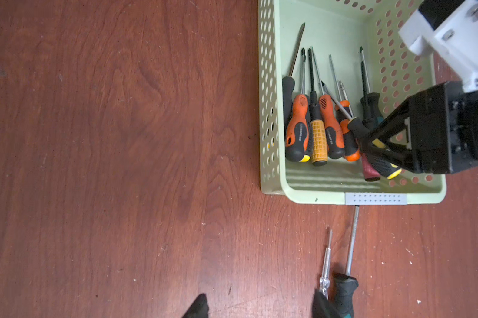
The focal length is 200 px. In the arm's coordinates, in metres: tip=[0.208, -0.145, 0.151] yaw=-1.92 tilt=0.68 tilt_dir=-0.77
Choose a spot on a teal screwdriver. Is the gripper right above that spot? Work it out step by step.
Teal screwdriver: pixel (346, 283)
Going straight down, the gripper lands at: (219, 252)
Offset right in the image ≈ 0.151 m
Offset up in the image ≈ -0.039 m
Image right, in the arm's axes = (cos(yaw), sin(yaw)) = (cos(-1.92), sin(-1.92)) = (-0.342, -0.940)
Image up, in the arm's axes = (-sin(yaw), cos(yaw)) = (0.940, -0.342)
Move = offset right * image right + offset up * image up = 0.151 * (-0.342, -0.940) + (-0.039) * (0.940, -0.342) = (-0.088, -0.129) m
Target = tip + move = (0.208, -0.145) + (-0.088, -0.129) = (0.120, -0.274) m
Distance to move = sqrt((-0.088)^2 + (-0.129)^2) = 0.156 m
Lined up (within 0.02 m)? 0.156 >= 0.02, so no
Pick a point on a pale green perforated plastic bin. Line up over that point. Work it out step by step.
Pale green perforated plastic bin: pixel (348, 23)
Going straight down, the gripper lands at: (219, 252)
Offset right in the image ≈ 0.187 m
Offset up in the image ≈ 0.316 m
Image right, in the arm's axes = (cos(yaw), sin(yaw)) = (cos(-1.92), sin(-1.92)) = (-0.342, -0.940)
Image up, in the arm's axes = (-sin(yaw), cos(yaw)) = (0.940, -0.342)
Move = offset right * image right + offset up * image up = 0.187 * (-0.342, -0.940) + 0.316 * (0.940, -0.342) = (0.233, -0.284) m
Target = tip + move = (0.208, -0.145) + (0.233, -0.284) = (0.441, -0.429) m
Distance to move = sqrt(0.233^2 + (-0.284)^2) = 0.367 m
Lined up to begin with (within 0.02 m)? 0.367 >= 0.02, so no
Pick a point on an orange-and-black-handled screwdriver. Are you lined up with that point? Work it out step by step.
Orange-and-black-handled screwdriver: pixel (334, 135)
Going straight down, the gripper lands at: (219, 252)
Offset right in the image ≈ 0.138 m
Offset up in the image ≈ 0.133 m
Image right, in the arm's axes = (cos(yaw), sin(yaw)) = (cos(-1.92), sin(-1.92)) = (-0.342, -0.940)
Image up, in the arm's axes = (-sin(yaw), cos(yaw)) = (0.940, -0.342)
Move = offset right * image right + offset up * image up = 0.138 * (-0.342, -0.940) + 0.133 * (0.940, -0.342) = (0.078, -0.175) m
Target = tip + move = (0.208, -0.145) + (0.078, -0.175) = (0.286, -0.320) m
Distance to move = sqrt(0.078^2 + (-0.175)^2) = 0.192 m
Lined up (within 0.02 m)? 0.192 >= 0.02, so no
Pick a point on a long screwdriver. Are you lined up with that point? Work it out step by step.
Long screwdriver: pixel (318, 127)
Going straight down, the gripper lands at: (219, 252)
Offset right in the image ≈ 0.117 m
Offset up in the image ≈ 0.144 m
Image right, in the arm's axes = (cos(yaw), sin(yaw)) = (cos(-1.92), sin(-1.92)) = (-0.342, -0.940)
Image up, in the arm's axes = (-sin(yaw), cos(yaw)) = (0.940, -0.342)
Move = offset right * image right + offset up * image up = 0.117 * (-0.342, -0.940) + 0.144 * (0.940, -0.342) = (0.095, -0.159) m
Target = tip + move = (0.208, -0.145) + (0.095, -0.159) = (0.303, -0.304) m
Distance to move = sqrt(0.095^2 + (-0.159)^2) = 0.185 m
Lined up (within 0.02 m)? 0.185 >= 0.02, so no
